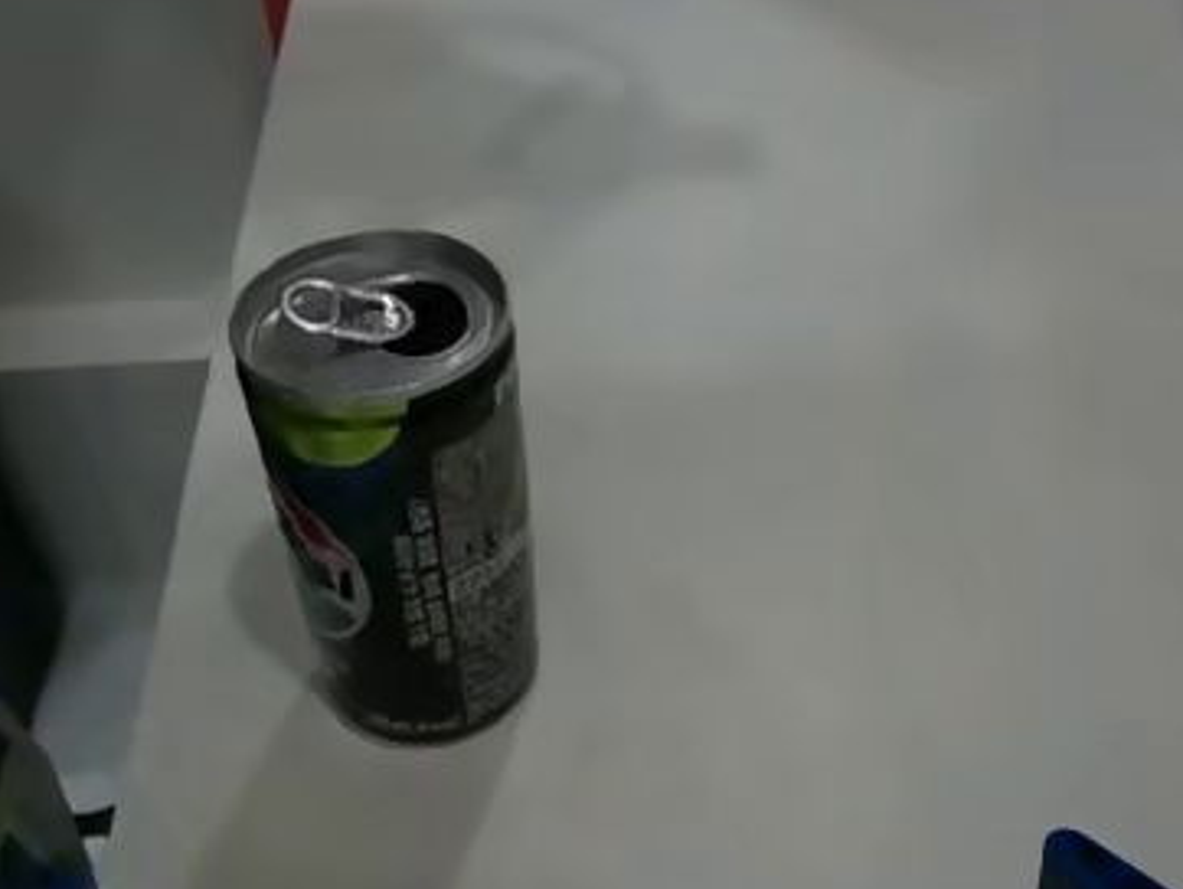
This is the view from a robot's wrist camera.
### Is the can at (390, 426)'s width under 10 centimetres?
Yes

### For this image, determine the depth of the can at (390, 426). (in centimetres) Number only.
22.1

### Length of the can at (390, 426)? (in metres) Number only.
0.110

